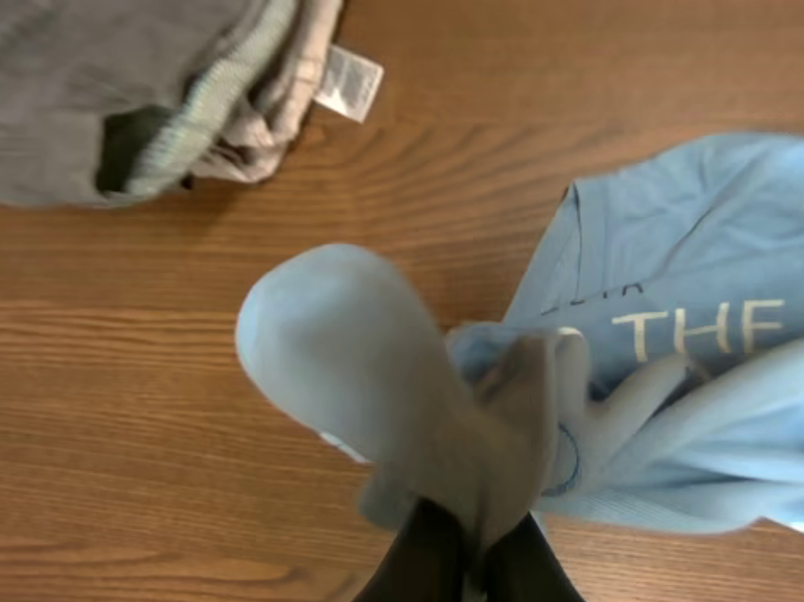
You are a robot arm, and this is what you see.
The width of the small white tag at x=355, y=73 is 3.4 centimetres.
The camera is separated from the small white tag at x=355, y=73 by 34.5 centimetres.
